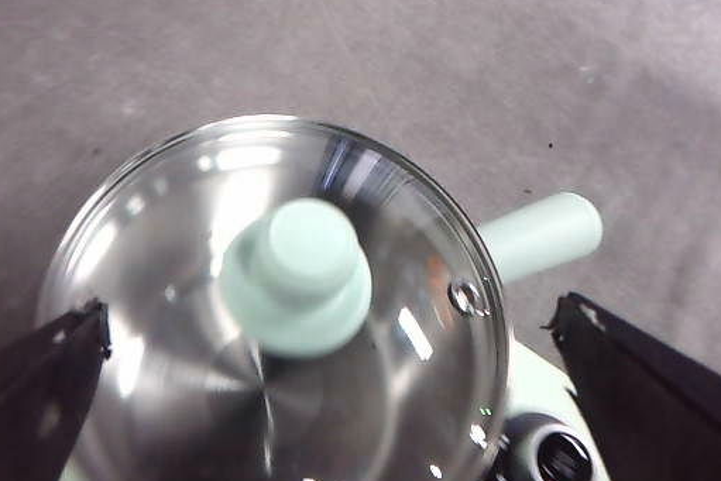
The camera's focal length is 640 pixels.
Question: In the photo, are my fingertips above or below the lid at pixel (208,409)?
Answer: Above.

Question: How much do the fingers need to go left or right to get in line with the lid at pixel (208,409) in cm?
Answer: Left by 4.1 cm.

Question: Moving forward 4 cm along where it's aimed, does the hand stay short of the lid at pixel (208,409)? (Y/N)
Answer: Y.

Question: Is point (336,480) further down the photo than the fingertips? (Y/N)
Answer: Y.

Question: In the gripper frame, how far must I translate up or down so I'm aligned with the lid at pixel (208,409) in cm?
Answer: Down by 7.4 cm.

